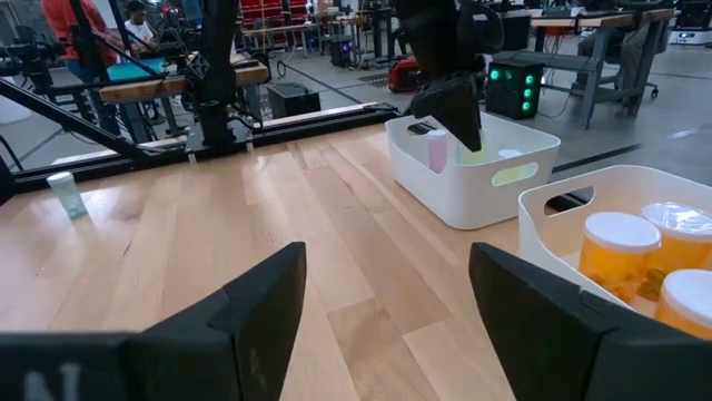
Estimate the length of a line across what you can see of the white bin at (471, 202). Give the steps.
True size: about 19.9 cm
Edge pixels: (392, 175), (551, 168)
Apparent size = sqrt((551 - 392)^2 + (175 - 168)^2) = 159 px
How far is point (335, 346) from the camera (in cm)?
27.7
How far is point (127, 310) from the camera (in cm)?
33.1
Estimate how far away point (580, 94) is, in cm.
297.3
